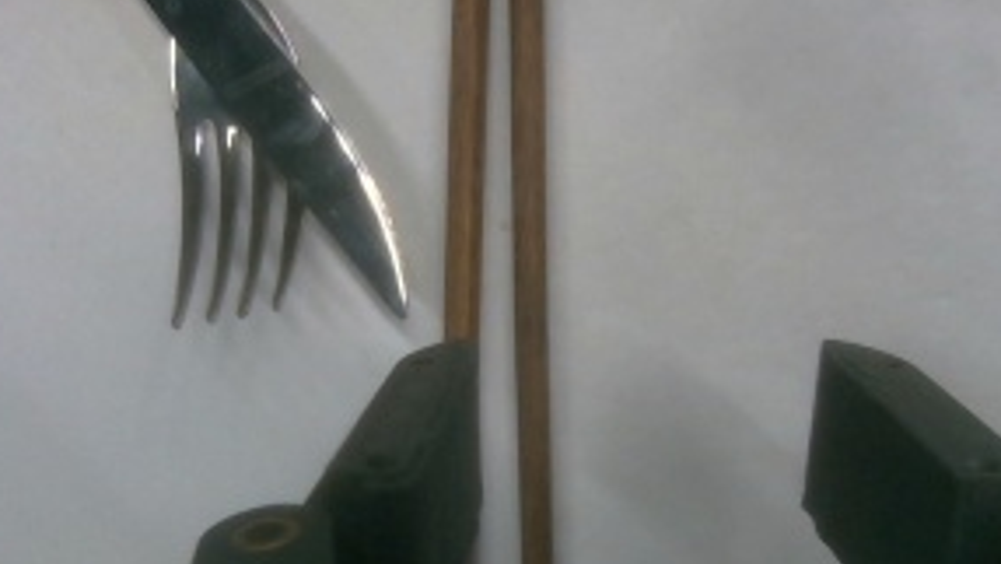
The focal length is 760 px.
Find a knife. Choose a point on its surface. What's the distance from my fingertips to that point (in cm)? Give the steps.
Where the fingertips would meet: pixel (636, 387), depth ≈ 11.2 cm
Knife: pixel (260, 89), depth ≈ 13.6 cm
Forward = object depth - fingertip depth = 13.6 - 11.2 = 2.4 cm
Right of the fingertips ≈ -6.6 cm
Down from the fingertips ≈ -5.2 cm
Total distance = sqrt(forward^2 + right^2 + down^2) = sqrt(2.4^2 + (-6.6)^2 + (-5.2)^2) = 8.7 cm
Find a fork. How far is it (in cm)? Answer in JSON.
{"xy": [204, 124], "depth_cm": 13.8}
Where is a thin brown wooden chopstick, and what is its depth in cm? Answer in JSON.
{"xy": [460, 289], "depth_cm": 13.6}
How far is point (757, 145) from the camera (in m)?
0.14
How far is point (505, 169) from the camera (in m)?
0.14
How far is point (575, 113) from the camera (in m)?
0.14
